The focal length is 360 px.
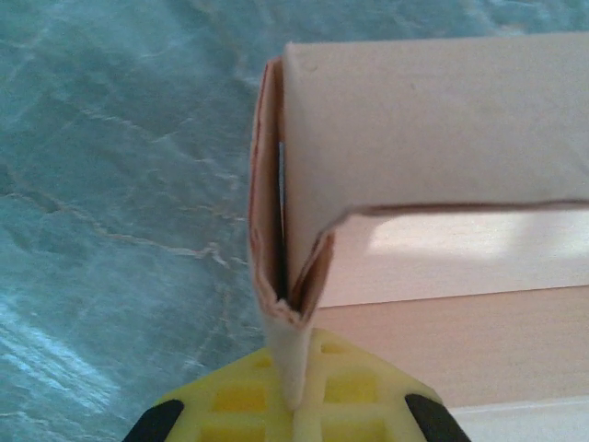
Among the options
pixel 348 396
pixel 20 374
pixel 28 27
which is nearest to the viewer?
pixel 348 396

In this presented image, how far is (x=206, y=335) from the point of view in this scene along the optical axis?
157 millimetres

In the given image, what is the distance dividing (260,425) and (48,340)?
4.29 inches

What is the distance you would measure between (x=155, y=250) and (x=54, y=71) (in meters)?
0.065

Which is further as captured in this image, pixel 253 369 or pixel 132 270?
pixel 132 270

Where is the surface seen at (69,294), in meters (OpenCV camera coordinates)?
(-0.078, 0.026, 0.127)

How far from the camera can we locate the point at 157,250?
136 mm

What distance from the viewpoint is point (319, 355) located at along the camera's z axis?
7.5 cm

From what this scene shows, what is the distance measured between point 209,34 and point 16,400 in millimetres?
147

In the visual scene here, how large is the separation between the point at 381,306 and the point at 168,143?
0.097 meters

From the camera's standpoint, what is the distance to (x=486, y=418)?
0.403 feet

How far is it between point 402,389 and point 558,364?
0.341 feet

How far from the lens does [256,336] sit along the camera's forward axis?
0.556 ft

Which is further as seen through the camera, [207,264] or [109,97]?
[207,264]

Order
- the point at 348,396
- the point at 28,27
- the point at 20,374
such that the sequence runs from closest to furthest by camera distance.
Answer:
the point at 348,396 < the point at 28,27 < the point at 20,374

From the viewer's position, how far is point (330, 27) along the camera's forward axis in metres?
0.140

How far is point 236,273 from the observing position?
155 mm

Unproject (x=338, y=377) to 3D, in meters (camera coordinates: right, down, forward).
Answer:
(0.009, 0.029, 0.068)

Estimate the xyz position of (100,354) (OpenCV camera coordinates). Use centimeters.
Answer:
(-7.3, 5.1, 13.9)

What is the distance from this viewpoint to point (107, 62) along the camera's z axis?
0.111 meters

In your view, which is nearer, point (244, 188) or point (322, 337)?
point (322, 337)

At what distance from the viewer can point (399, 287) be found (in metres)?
0.128

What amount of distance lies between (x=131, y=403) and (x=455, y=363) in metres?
0.130
